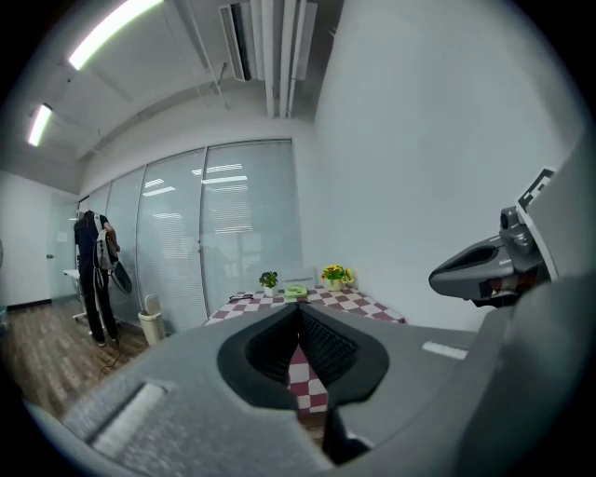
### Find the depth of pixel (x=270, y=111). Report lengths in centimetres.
142 cm

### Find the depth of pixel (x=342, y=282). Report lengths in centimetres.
83 cm

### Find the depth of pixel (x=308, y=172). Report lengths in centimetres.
149 cm

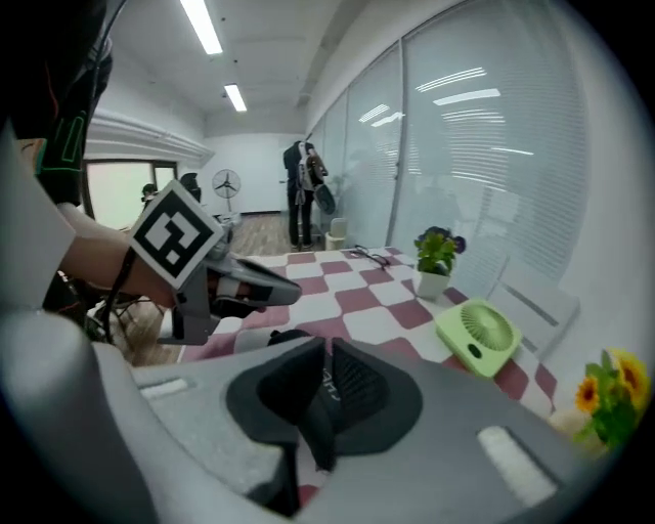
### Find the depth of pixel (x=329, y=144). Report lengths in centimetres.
228 cm

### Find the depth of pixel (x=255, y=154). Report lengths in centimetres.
353 cm

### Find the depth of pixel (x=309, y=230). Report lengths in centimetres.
238 cm

